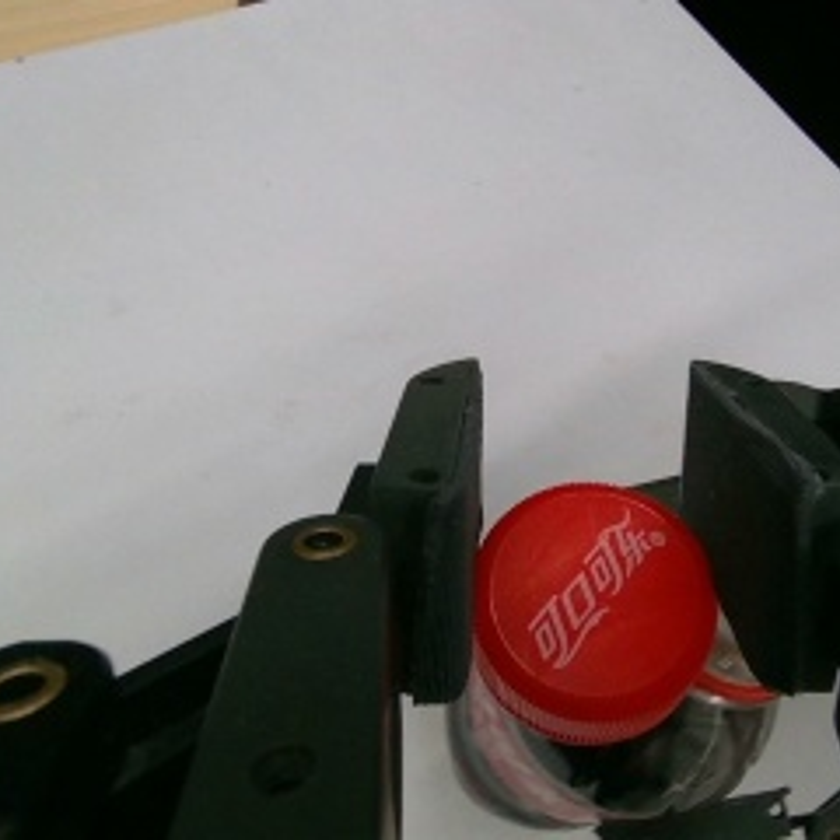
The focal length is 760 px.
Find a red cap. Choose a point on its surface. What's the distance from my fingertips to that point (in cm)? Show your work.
Where the fingertips would meet: pixel (597, 470), depth ≈ 11.4 cm
Red cap: pixel (593, 607), depth ≈ 9.1 cm
Forward = object depth − fingertip depth = 9.1 − 11.4 = -2.3 cm
Right of the fingertips ≈ -0.2 cm
Down from the fingertips ≈ 1.5 cm
Straight-line distance = √(forward² + right² + down²) = √((-2.3)² + (-0.2)² + 1.5²) = 2.8 cm
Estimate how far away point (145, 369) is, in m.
0.30
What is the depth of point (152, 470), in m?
0.29
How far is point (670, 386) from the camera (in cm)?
37.7
